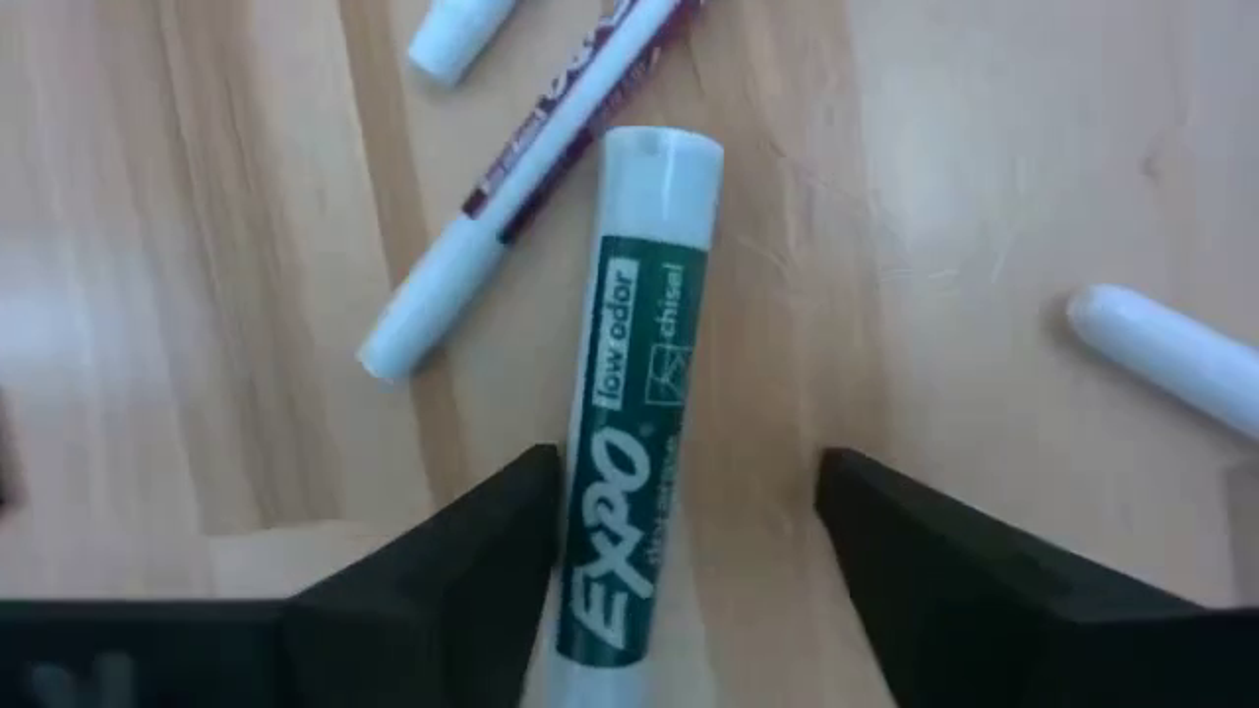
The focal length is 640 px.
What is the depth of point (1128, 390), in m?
0.10
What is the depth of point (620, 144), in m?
0.08
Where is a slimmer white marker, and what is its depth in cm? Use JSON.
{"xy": [522, 187], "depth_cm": 9.2}
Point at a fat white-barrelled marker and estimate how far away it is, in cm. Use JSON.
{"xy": [630, 415], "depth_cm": 8.0}
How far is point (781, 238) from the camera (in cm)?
9.7
